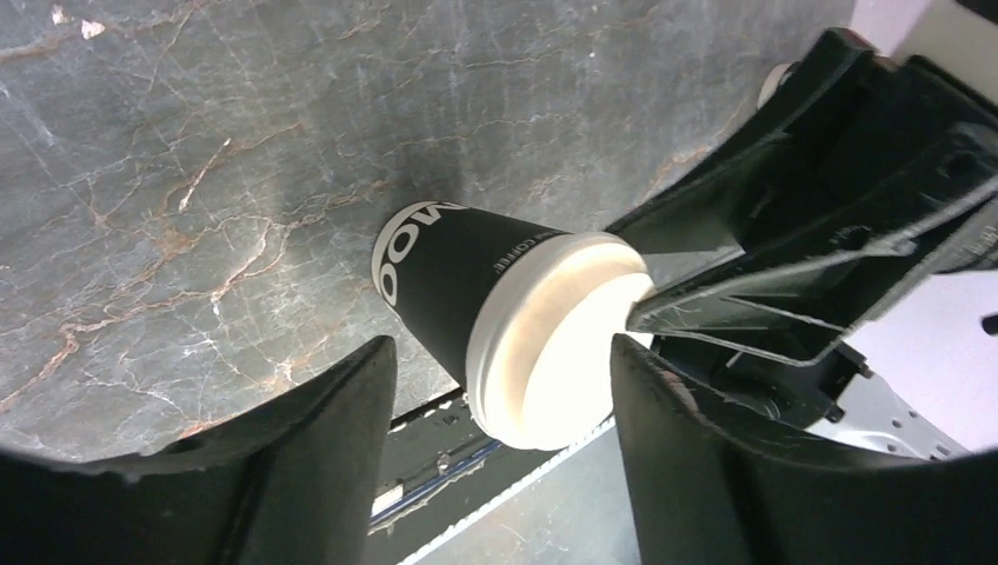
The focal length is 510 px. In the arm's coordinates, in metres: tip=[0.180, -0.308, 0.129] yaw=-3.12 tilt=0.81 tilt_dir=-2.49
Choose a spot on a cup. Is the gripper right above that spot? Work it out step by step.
Cup: at (511, 291)
Where the gripper would land: (329, 238)
Offset right in the picture ~ 0.019 m
Offset up in the picture ~ 0.006 m (as if seen from straight overhead; perspective puts the point's pixel below the landing spot)
Picture right, in the arm's axes = (cos(yaw), sin(yaw)) = (cos(-3.12), sin(-3.12)) = (-1.000, -0.022)
Picture up, in the arm's axes = (-sin(yaw), cos(yaw)) = (0.022, -1.000)
Move = offset right * picture right + offset up * picture up = 0.019 * (-1.000, -0.022) + 0.006 * (0.022, -1.000) = (-0.019, -0.006) m
Target = tip + move = (0.180, -0.308) + (-0.019, -0.006) = (0.161, -0.314) m
Distance to move = sqrt((-0.019)**2 + (-0.006)**2) = 0.01992 m
Lined up (within 0.02 m)? 0.01992 < 0.02, so yes
